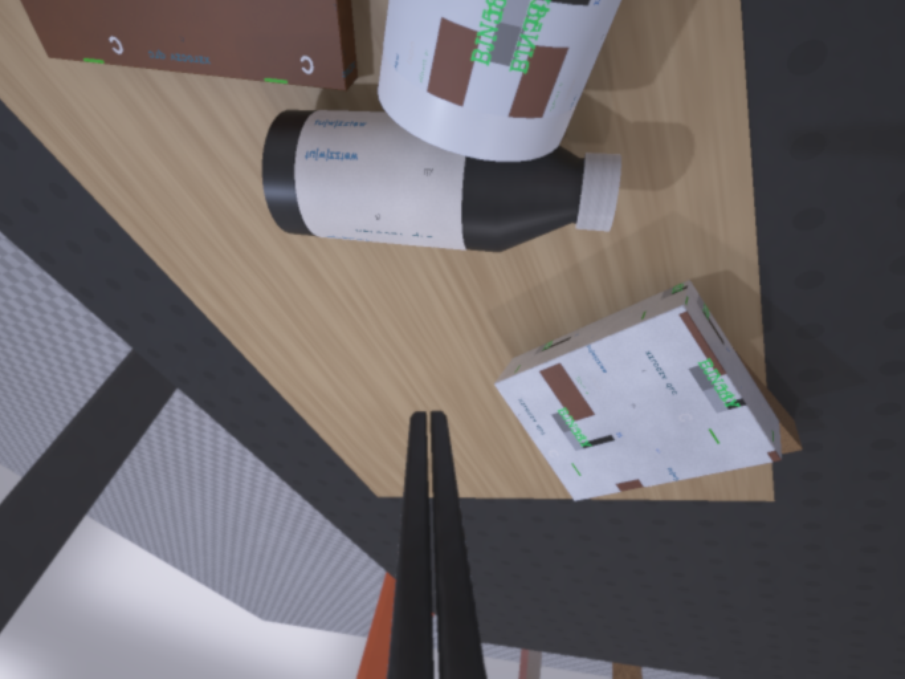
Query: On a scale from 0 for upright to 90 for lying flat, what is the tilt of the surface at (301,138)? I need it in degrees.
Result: 29
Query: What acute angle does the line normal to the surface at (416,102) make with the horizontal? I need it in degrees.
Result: 63
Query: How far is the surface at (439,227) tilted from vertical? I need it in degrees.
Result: 81
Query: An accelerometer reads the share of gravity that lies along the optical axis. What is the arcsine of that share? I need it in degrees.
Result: 41
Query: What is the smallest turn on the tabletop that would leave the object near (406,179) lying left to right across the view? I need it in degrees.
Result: 2
